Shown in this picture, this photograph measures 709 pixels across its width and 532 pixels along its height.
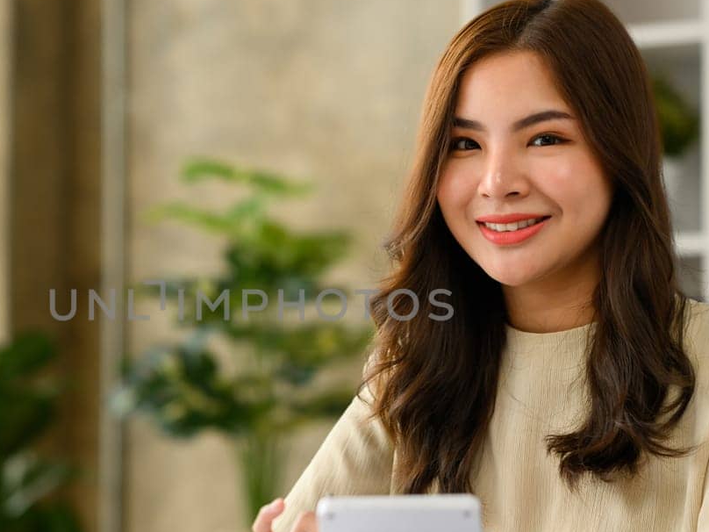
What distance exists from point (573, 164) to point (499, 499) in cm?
34

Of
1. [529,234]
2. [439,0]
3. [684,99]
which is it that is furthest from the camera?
[439,0]

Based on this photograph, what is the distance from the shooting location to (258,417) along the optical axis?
7143 mm

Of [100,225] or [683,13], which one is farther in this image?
[100,225]

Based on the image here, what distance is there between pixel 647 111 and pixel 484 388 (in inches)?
13.4

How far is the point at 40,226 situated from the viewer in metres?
8.45

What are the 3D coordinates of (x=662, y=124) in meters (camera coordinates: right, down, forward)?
(0.55, -0.25, 6.00)

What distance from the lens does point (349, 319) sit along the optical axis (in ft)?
25.2

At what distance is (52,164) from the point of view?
8527 millimetres

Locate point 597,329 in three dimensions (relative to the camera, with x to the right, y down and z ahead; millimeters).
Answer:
(243, 63, 3325)

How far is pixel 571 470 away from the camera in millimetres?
3191

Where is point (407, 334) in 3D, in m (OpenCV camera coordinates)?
(0.06, 0.07, 3.52)

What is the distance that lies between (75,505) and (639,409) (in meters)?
5.41

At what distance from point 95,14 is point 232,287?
1.65 meters

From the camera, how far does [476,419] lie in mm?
3410

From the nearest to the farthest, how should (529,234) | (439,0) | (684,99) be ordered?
(529,234), (684,99), (439,0)

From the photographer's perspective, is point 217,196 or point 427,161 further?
point 217,196

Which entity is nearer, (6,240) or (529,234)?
(529,234)

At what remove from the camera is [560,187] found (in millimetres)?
3229

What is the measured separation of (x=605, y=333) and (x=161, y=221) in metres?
5.08

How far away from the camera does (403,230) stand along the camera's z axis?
11.5 ft

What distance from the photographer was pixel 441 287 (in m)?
3.50

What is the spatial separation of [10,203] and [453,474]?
198 inches
